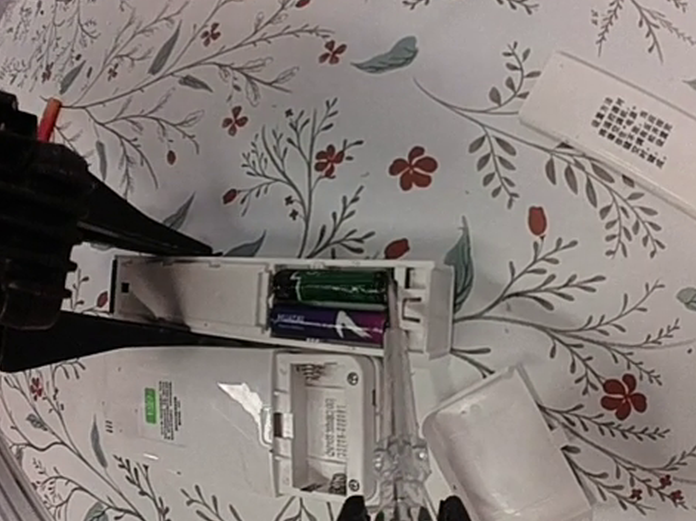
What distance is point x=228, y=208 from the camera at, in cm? Point x=228, y=208 sits about 21.4 cm away.
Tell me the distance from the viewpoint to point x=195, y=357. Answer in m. Maybe 0.189 m.
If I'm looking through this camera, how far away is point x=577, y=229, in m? Roughly 0.147 m from the viewpoint.
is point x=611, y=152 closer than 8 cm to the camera nope
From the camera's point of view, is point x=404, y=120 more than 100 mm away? yep
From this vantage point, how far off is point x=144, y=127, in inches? The depth is 10.0 in.
